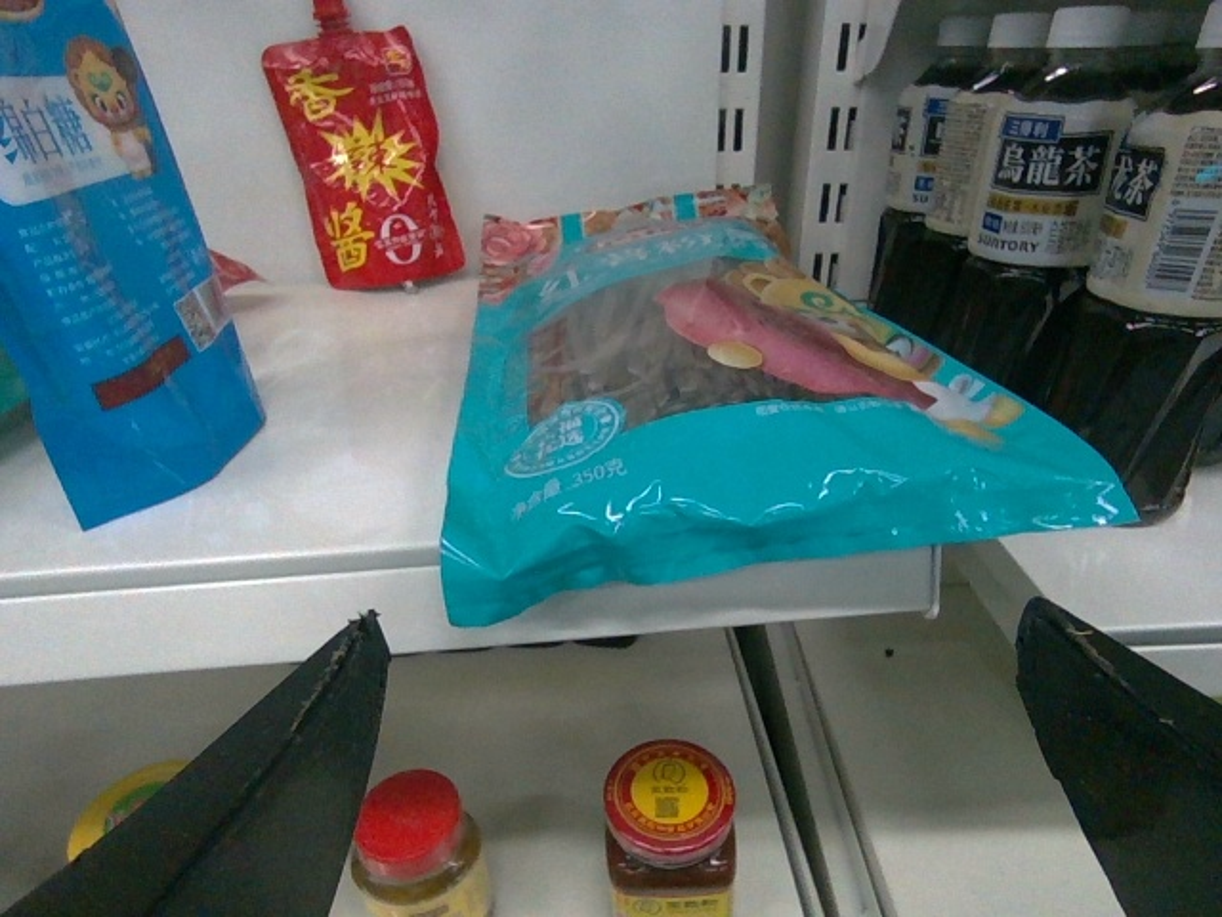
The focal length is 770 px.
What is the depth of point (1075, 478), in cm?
22.3
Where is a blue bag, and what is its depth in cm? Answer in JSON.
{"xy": [113, 287], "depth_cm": 25.6}
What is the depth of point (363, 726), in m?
0.09
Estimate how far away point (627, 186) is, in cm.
52.6
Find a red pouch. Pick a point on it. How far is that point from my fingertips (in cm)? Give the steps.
Where the fingertips would meet: pixel (693, 655), depth ≈ 10.0 cm
Red pouch: pixel (365, 165), depth ≈ 48.1 cm
Ahead = object depth - fingertip depth = 48.1 - 10.0 = 38.1 cm
Right of the fingertips ≈ -17.4 cm
Down from the fingertips ≈ -22.4 cm
Distance = √(ahead² + right² + down²) = √(38.1² + (-17.4)² + (-22.4)²) = 47.5 cm
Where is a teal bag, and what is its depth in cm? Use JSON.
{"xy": [724, 438], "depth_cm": 23.8}
